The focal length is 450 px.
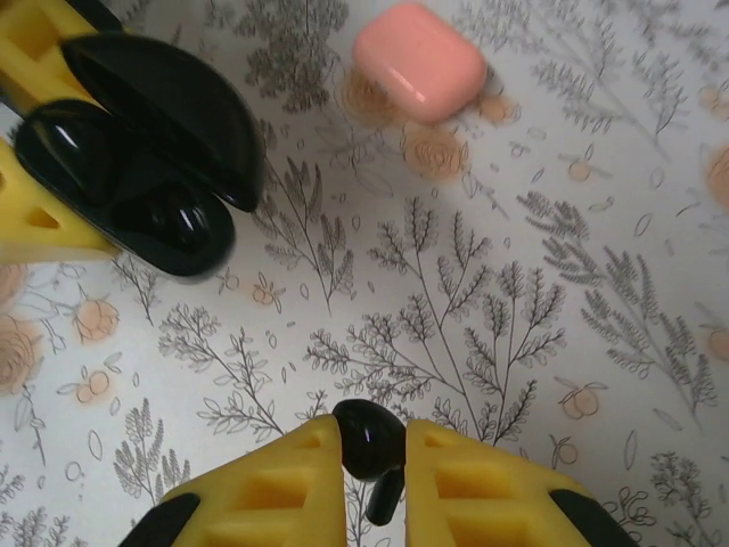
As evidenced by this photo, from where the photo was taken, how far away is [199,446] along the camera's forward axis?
0.17 meters

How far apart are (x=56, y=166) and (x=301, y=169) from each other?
120 millimetres

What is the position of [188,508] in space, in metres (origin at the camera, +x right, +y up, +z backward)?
(-0.024, -0.032, -0.060)

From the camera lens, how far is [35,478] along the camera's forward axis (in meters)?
0.16

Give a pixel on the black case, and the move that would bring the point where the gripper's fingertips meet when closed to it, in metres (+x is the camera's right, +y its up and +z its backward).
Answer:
[131, 148], offset (-0.051, 0.062, 0.000)

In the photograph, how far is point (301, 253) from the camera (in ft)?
0.62

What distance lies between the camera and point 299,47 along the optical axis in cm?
22.3

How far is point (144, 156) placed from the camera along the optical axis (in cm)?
9.4

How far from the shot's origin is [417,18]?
199 mm

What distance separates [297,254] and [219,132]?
105mm

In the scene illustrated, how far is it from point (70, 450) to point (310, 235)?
12.3 centimetres

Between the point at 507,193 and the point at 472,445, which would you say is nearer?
the point at 472,445

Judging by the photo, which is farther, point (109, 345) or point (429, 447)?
point (109, 345)

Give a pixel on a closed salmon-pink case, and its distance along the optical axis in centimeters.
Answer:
(416, 59), 19.4 centimeters

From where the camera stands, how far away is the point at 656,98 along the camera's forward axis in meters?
0.21

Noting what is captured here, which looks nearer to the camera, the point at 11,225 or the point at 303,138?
the point at 11,225

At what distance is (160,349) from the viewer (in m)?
0.18

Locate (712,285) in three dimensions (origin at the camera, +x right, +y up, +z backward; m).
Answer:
(0.140, -0.005, -0.179)

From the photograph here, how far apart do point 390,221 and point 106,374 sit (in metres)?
0.13
